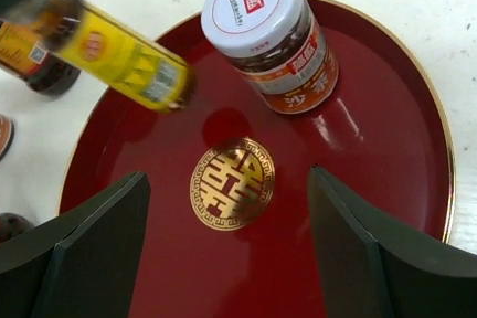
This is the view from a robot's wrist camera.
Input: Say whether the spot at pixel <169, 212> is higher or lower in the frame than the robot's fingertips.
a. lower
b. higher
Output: a
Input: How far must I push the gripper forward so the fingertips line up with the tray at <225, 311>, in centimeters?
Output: 0.8 cm
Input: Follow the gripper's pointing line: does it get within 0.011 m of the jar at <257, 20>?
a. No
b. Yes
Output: a
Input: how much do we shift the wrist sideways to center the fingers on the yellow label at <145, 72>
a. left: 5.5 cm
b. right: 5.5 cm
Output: a
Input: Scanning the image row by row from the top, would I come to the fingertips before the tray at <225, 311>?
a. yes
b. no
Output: a
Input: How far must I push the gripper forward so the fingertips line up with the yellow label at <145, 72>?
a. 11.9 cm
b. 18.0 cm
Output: a
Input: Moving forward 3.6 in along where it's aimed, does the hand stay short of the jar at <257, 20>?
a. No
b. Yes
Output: b
